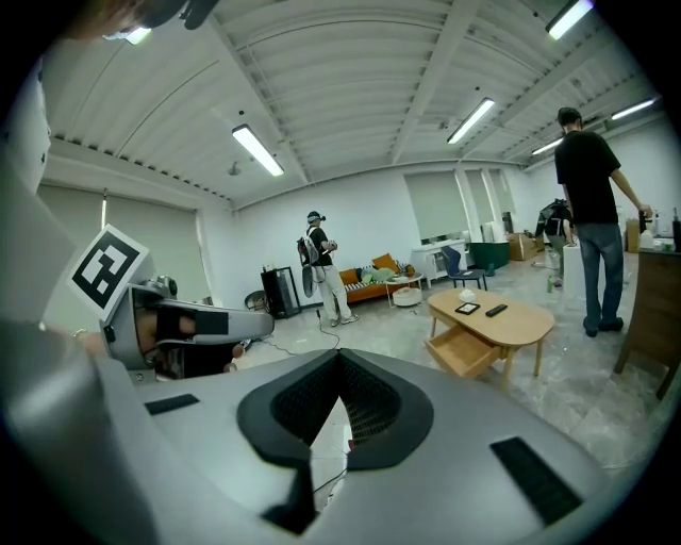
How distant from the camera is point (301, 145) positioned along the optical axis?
219.6cm

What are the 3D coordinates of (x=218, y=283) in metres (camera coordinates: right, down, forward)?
(-2.320, 0.248, 2.670)

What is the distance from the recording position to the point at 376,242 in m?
3.372

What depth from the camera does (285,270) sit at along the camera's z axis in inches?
132.74

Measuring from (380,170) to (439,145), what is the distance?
148.2 centimetres

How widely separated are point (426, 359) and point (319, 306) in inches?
100.11

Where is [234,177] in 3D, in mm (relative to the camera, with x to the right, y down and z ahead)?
(-1957, -1758, 2447)

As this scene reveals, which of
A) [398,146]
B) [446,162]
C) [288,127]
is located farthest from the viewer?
[446,162]

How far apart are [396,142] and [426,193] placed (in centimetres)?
141.1

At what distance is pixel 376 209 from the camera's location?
10.847 feet

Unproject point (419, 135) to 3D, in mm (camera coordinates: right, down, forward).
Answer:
(1517, -2541, 2292)

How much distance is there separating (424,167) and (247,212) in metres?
4.331

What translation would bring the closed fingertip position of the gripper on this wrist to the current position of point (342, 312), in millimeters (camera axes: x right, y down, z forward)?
(53, 565, 2231)

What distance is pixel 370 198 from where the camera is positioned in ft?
10.786

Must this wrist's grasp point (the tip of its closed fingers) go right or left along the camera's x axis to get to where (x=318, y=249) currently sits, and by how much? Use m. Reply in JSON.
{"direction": "left", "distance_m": 0.269}

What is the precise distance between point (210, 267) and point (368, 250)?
3198 mm

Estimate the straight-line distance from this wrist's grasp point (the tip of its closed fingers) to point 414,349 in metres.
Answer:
1.560

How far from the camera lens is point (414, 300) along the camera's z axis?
2.270 m

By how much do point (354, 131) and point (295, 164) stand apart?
114.0cm

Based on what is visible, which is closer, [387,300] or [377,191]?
[387,300]

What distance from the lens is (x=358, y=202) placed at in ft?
10.841

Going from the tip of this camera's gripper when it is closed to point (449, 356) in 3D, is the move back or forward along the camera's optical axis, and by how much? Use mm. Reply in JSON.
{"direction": "forward", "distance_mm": 641}

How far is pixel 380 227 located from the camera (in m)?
3.341

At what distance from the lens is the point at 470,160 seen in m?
2.981

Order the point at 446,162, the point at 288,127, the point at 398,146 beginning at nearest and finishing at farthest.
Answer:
the point at 288,127, the point at 398,146, the point at 446,162

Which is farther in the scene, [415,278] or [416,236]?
[416,236]
